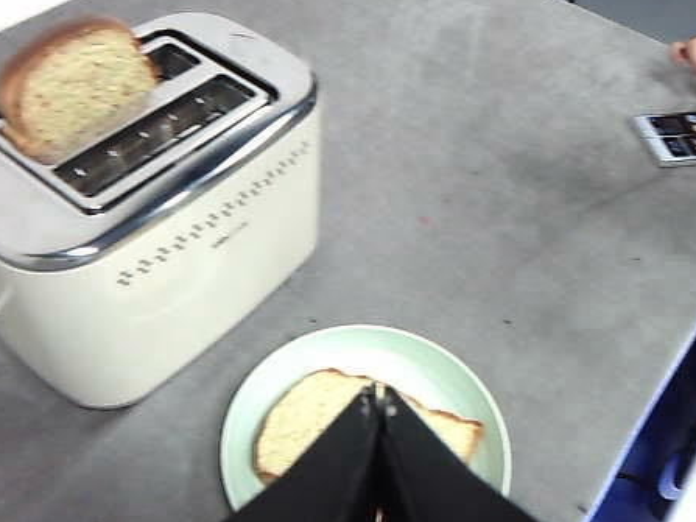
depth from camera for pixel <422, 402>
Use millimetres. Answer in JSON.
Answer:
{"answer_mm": 537}
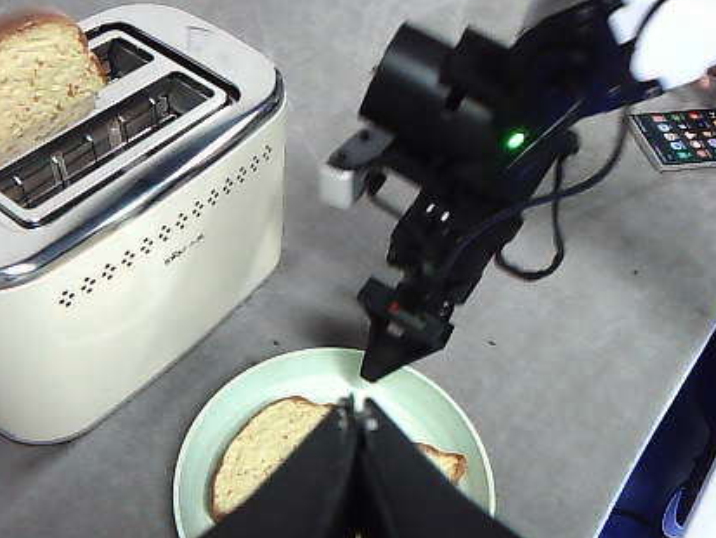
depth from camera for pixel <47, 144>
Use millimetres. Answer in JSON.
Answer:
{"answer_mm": 443}
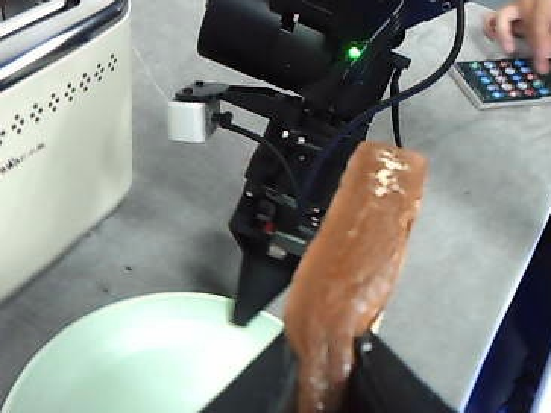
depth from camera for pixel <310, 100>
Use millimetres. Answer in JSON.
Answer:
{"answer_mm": 403}
